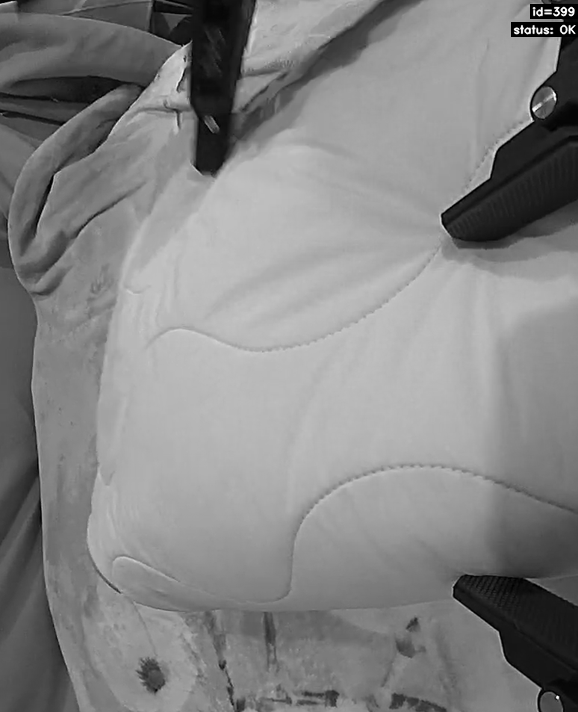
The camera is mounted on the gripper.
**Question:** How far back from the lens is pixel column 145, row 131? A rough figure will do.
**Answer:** 56 centimetres.

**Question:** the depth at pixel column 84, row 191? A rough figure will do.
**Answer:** 58 centimetres.

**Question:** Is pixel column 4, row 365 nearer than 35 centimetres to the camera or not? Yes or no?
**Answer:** No.

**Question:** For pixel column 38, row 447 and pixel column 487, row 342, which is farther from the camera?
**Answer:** Pixel column 38, row 447.

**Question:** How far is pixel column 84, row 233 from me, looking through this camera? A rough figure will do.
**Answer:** 57 centimetres.

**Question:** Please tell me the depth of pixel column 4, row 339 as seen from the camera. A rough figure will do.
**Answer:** 61 centimetres.

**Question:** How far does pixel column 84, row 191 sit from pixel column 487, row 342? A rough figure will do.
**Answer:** 63 centimetres.

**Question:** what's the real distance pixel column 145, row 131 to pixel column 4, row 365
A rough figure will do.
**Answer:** 39 centimetres.

